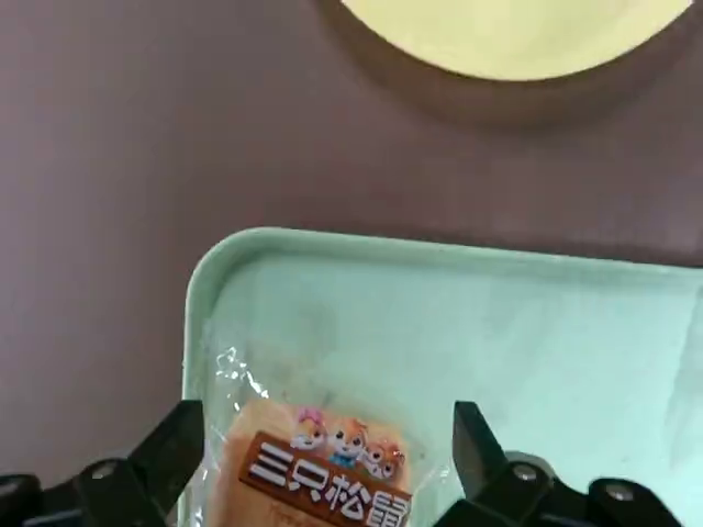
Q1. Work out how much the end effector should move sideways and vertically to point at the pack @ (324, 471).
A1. left by 0.1 cm and down by 1.7 cm

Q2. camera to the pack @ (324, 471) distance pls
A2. approximately 14.5 cm

